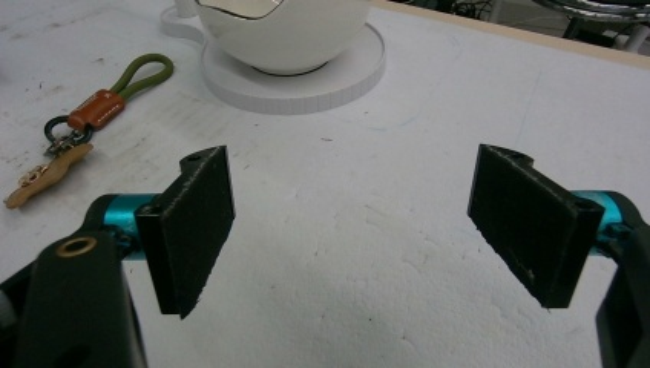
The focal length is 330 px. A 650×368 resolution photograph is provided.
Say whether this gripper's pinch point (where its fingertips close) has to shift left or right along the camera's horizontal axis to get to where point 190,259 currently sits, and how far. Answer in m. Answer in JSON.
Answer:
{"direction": "left", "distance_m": 0.042}

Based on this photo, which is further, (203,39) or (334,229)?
(203,39)

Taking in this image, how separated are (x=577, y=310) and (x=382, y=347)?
0.095 metres

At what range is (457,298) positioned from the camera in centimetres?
16.1

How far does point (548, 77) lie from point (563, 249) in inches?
10.82

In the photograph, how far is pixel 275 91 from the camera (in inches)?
10.11

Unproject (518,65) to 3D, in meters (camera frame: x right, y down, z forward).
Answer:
(0.176, -0.107, 0.299)

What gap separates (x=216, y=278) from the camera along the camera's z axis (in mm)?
170

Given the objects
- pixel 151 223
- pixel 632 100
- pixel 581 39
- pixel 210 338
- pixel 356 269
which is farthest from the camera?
pixel 581 39

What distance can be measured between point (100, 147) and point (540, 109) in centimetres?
32.9

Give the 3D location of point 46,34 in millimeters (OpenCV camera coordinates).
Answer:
(-302, -162, 360)

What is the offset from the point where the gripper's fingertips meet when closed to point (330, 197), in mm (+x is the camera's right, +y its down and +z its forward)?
(-5, 2, 91)

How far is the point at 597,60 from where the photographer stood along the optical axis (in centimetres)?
30.2

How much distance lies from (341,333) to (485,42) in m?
0.312

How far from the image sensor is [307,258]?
17.6 cm

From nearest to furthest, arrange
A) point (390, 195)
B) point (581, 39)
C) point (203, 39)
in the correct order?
point (390, 195), point (203, 39), point (581, 39)

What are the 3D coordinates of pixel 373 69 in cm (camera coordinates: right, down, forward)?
(4.0, -9.4, 27.6)

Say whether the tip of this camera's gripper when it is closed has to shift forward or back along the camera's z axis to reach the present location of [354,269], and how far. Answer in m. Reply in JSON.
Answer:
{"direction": "forward", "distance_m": 0.059}

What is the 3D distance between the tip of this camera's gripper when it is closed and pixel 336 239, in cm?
7.5

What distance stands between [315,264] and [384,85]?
6.86 inches

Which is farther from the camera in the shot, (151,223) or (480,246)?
(480,246)

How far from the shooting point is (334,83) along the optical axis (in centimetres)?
26.2

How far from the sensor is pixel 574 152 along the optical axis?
224 mm

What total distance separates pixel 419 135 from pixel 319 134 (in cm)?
7.1

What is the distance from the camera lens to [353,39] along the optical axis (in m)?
0.255

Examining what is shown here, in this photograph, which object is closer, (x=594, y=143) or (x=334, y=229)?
(x=334, y=229)

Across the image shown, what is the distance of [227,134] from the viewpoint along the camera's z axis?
9.59 inches
